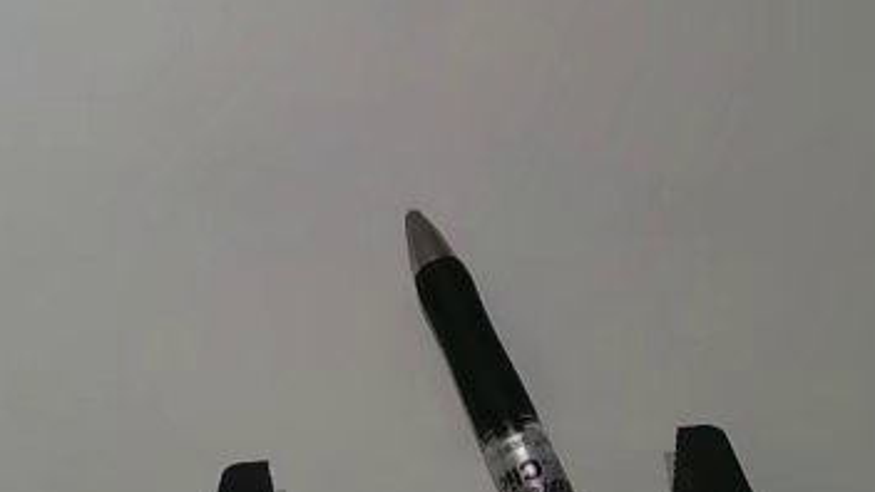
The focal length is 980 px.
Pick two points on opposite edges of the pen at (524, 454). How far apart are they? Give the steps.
True size ≈ 1.3 cm
Edges: (490, 470), (551, 442)
Apparent size = √((551 − 490)² + (470 − 442)²) = 67 px
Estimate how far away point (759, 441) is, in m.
0.197
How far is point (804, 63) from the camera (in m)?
0.242
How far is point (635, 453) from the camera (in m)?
0.196
